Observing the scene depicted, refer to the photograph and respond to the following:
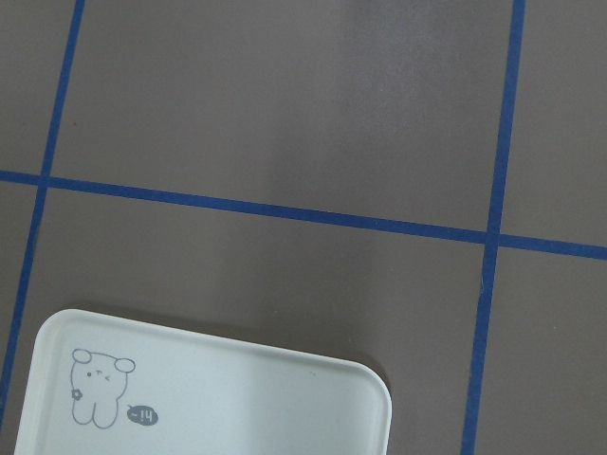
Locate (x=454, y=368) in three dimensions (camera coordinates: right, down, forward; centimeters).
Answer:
(12.1, 11.4, 34.9)

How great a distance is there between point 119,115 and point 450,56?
0.985 feet

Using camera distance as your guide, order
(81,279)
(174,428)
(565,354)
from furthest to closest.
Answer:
1. (81,279)
2. (174,428)
3. (565,354)

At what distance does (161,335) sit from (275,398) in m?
0.11

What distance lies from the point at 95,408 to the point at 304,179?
10.67 inches

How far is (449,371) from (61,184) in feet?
1.25

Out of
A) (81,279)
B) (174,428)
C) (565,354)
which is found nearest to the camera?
(565,354)

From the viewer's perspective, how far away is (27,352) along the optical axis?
39.8cm

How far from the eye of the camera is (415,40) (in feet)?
1.23

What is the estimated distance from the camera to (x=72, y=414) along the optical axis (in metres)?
0.38

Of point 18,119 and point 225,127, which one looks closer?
point 225,127

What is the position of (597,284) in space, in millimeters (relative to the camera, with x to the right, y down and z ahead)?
(229, 46, 340)

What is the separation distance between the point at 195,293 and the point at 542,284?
0.28 meters

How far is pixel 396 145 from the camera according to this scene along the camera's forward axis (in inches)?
14.56

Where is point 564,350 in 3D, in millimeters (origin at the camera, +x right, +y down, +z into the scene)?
(203, 97, 339)

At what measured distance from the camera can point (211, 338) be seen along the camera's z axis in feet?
1.22

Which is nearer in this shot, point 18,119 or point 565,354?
point 565,354

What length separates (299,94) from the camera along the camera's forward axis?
385mm

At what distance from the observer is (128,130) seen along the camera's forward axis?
1.323 feet

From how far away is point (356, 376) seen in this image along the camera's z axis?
0.35m

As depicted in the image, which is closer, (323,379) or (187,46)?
(323,379)

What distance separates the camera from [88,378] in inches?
15.14
